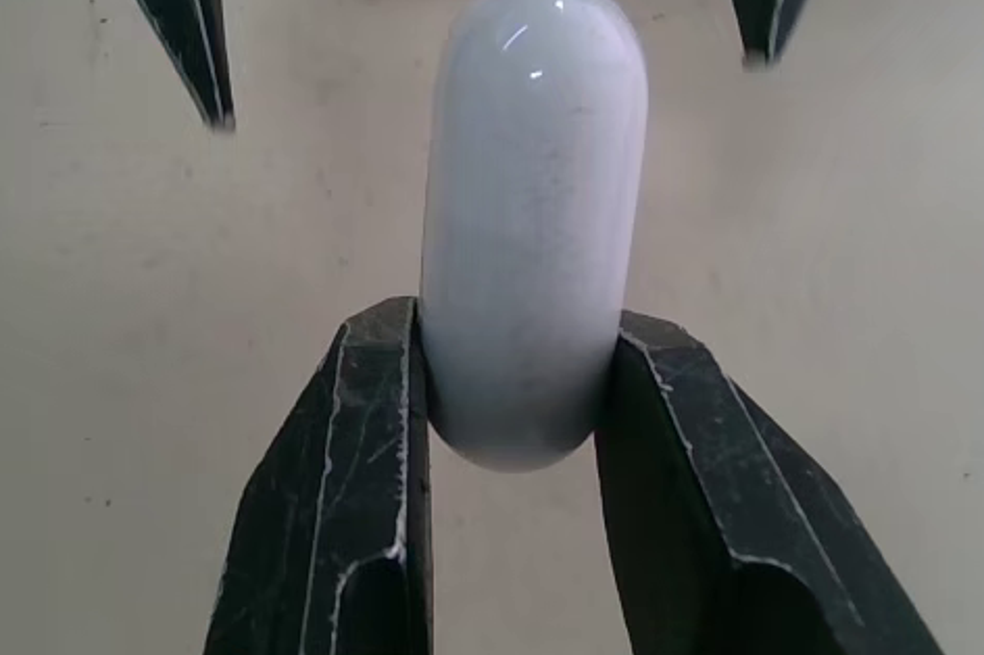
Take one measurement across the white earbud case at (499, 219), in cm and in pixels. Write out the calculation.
Real span ≈ 2.1 cm
Opposite edges: (425, 212), (633, 232)
Apparent span = √((633 − 425)² + (232 − 212)²) = 209 px
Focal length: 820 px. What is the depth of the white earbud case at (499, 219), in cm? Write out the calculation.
Depth = focal length × real span ÷ apparent span = 820 × 2.1 ÷ 209 = 8.2 cm
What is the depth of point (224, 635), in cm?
5.6
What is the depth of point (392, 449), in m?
0.07
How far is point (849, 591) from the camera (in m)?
0.06
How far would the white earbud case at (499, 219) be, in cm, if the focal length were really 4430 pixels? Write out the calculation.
Depth = focal length × real span ÷ apparent span = 4430 × 2.1 ÷ 209 = 44.5 cm
